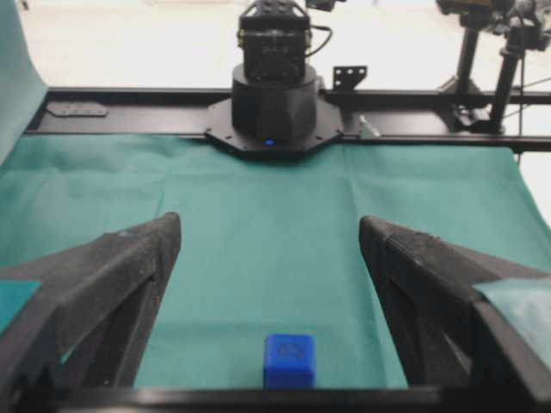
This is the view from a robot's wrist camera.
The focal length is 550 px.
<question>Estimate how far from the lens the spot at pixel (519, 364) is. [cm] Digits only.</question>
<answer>8.9</answer>
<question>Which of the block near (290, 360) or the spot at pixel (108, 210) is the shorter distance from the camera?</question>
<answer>block near (290, 360)</answer>
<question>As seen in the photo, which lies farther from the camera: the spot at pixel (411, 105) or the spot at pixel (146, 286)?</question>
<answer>spot at pixel (411, 105)</answer>
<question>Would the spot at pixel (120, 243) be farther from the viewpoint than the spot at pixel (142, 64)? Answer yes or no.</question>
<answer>no</answer>
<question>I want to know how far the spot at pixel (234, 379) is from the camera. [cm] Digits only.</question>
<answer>44.0</answer>
